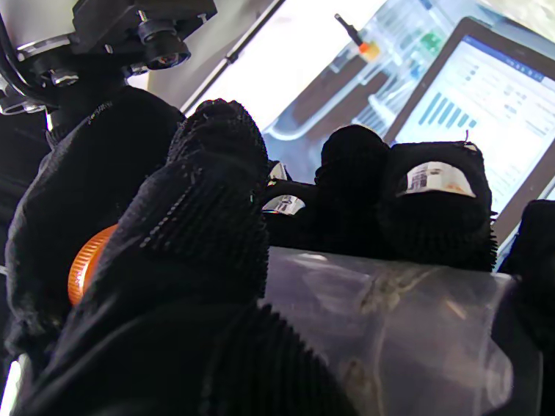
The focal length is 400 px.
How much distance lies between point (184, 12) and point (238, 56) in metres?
1.50

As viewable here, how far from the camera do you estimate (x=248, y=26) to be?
1574 millimetres

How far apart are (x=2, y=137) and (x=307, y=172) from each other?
283.5 cm

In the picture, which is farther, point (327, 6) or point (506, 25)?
point (327, 6)

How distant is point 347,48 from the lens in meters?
1.09

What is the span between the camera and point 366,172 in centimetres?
10.9

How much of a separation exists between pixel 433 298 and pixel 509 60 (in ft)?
2.75

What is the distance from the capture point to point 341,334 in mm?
77

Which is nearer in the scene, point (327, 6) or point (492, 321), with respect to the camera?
point (492, 321)

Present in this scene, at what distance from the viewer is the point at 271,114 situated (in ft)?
4.06

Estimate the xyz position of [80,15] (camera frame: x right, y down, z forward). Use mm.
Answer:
(-73, -73, 160)

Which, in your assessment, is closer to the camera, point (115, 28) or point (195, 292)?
point (195, 292)

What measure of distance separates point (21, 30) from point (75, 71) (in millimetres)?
22

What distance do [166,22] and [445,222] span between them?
134mm

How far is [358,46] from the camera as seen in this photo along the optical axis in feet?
3.48

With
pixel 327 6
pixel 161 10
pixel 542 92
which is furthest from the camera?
pixel 327 6

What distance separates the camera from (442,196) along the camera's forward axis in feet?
0.28

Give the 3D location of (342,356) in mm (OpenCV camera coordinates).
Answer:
(12, 28, 75)

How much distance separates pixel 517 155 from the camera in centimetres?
64.6

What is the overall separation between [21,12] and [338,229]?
0.507 feet

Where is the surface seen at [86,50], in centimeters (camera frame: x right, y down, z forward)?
(-7.3, -6.1, 16.7)

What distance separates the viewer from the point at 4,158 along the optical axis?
3004mm

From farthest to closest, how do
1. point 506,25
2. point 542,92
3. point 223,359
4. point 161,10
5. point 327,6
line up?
point 327,6
point 506,25
point 542,92
point 161,10
point 223,359
